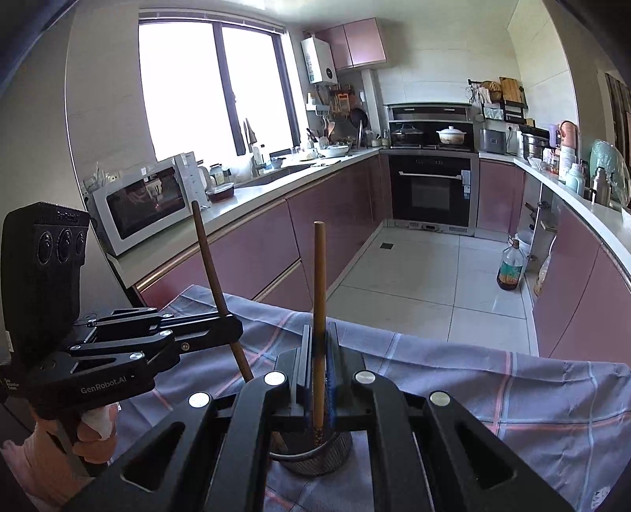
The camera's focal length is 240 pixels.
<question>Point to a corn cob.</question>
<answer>not in frame</answer>
